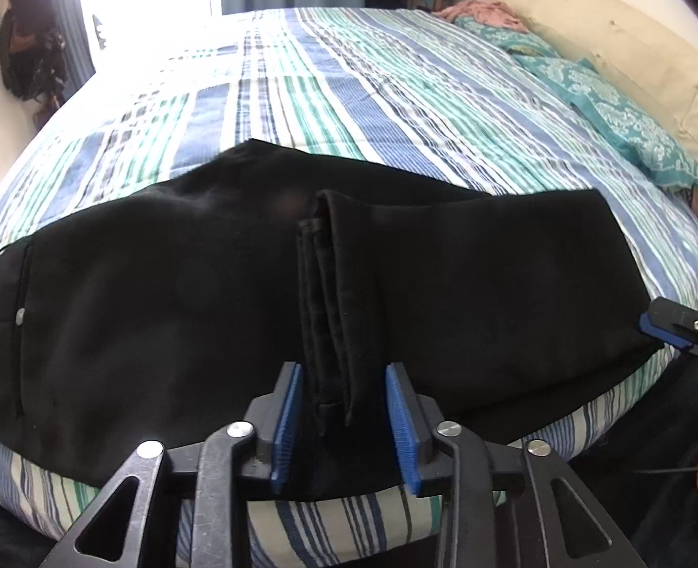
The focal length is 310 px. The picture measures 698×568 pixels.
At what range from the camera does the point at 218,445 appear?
6.5 cm

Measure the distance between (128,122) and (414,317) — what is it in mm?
489

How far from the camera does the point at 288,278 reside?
162mm

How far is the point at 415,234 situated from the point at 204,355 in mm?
123

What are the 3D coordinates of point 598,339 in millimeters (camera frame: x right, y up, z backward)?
(161, -34, -146)

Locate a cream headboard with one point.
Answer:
(642, 39)

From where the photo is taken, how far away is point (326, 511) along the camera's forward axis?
11.3 cm

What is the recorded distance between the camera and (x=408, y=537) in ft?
0.397

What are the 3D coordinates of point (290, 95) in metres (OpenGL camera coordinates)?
(-0.079, 0.263, -0.363)

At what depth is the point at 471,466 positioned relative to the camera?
2.35 inches

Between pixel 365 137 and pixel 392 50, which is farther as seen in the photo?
pixel 392 50

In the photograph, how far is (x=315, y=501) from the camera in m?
0.114

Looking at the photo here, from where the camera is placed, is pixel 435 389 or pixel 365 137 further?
pixel 365 137

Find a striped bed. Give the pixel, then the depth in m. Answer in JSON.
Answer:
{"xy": [345, 88], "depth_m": 0.393}

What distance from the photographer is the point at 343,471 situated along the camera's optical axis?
117 millimetres

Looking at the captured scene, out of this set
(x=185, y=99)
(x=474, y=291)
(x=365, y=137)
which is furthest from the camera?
(x=185, y=99)

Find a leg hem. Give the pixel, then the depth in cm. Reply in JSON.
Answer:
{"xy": [330, 311], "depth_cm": 13.5}

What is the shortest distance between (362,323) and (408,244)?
51mm

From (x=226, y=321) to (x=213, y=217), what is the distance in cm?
7.2

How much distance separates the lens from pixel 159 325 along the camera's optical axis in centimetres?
13.4
